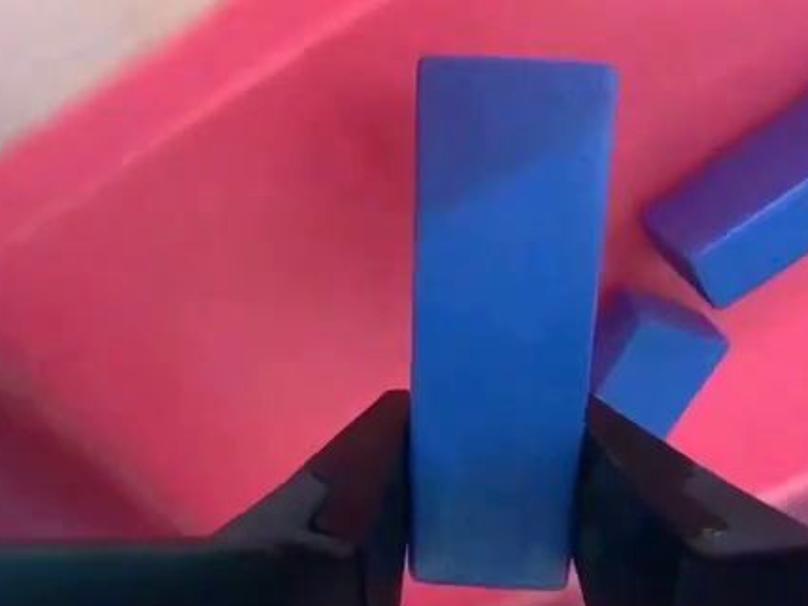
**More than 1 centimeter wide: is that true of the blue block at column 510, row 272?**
Yes.

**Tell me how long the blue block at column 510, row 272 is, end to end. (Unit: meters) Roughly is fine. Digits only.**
0.07

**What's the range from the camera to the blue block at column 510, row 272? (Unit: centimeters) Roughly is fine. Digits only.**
8

